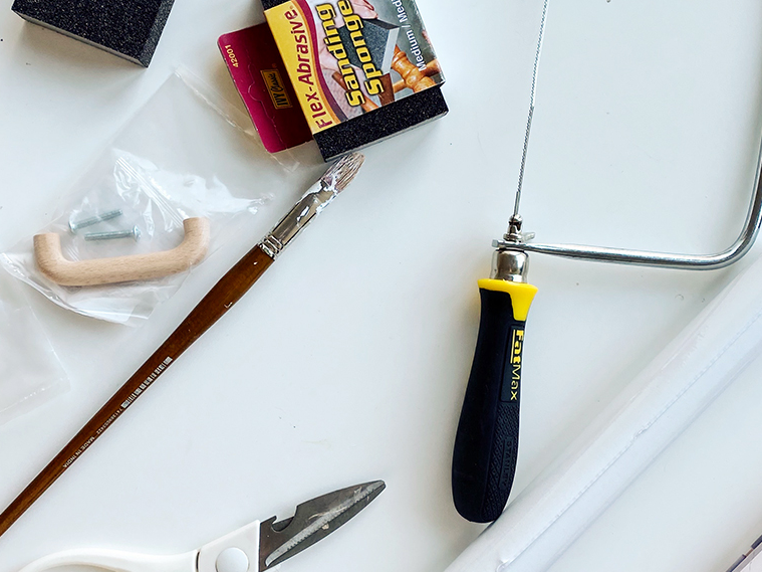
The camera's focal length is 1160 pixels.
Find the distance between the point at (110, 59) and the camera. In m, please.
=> 0.61 m.
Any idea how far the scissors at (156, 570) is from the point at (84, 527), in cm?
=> 4 cm.
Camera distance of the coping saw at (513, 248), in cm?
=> 58 cm.
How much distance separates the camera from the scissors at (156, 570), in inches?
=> 24 in.
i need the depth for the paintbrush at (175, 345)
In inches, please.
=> 23 in.
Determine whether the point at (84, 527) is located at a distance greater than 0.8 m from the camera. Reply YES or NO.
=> NO.
